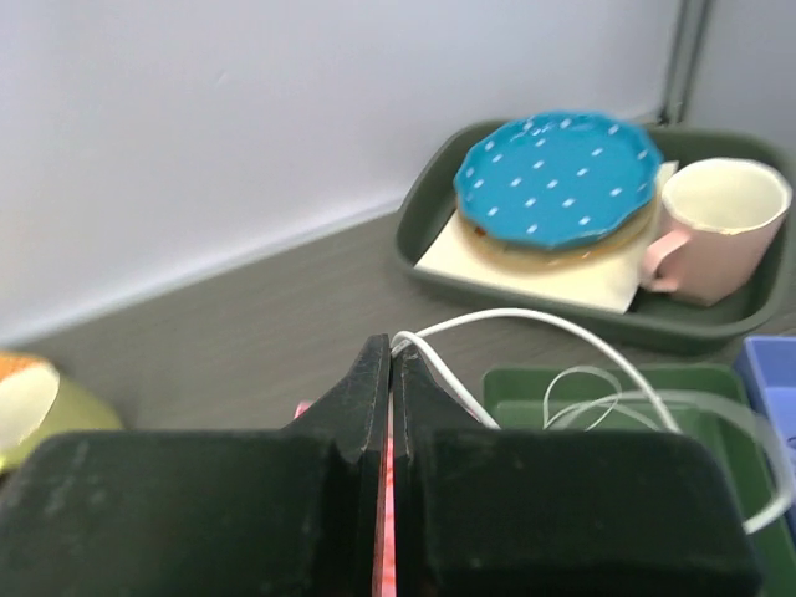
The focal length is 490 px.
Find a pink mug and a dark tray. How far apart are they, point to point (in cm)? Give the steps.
Pink mug: at (725, 205), depth ≈ 37.1 cm
Dark tray: at (664, 323), depth ≈ 37.7 cm
Offset in the image plane ≈ 10.1 cm
Depth offset = 37.7 - 37.1 = 0.6 cm
Distance = sqrt(offset in the image plane^2 + depth offset^2) = sqrt(10.1^2 + 0.6^2) = 10.1 cm
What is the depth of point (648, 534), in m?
0.031
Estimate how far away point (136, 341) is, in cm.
59.9
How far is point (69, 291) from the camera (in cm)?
64.9
